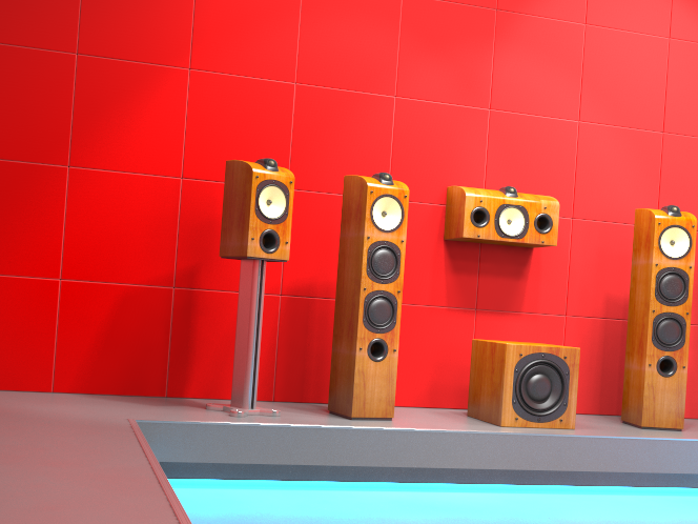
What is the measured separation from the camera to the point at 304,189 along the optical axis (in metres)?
4.41

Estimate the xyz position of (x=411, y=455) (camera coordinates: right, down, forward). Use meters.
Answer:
(0.25, 0.77, 3.70)

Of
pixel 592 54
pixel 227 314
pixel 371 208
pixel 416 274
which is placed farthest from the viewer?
pixel 592 54

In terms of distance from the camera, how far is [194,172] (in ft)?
14.0

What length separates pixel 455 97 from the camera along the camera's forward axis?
183 inches

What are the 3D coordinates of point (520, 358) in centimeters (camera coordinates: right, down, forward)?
(74, 42, 405)

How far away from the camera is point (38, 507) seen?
6.37 ft

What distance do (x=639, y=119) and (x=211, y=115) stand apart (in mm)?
2251

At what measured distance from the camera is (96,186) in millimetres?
4125

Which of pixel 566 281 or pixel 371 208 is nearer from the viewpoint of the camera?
pixel 371 208

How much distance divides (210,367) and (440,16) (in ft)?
6.70

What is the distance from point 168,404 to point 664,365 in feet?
7.61

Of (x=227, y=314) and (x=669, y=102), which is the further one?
(x=669, y=102)

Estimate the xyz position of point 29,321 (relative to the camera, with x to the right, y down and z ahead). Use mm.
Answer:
(-1396, 260, 4027)

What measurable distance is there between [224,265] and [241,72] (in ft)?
2.95

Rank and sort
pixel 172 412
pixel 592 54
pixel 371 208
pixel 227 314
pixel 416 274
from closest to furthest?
pixel 172 412
pixel 371 208
pixel 227 314
pixel 416 274
pixel 592 54

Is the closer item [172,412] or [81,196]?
[172,412]

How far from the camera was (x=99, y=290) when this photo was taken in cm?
412

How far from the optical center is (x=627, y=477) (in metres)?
4.22

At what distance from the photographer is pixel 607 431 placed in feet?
13.5

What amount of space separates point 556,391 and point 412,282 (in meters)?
0.89

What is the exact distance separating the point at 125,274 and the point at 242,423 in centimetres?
105

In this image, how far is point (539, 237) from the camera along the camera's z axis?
178 inches
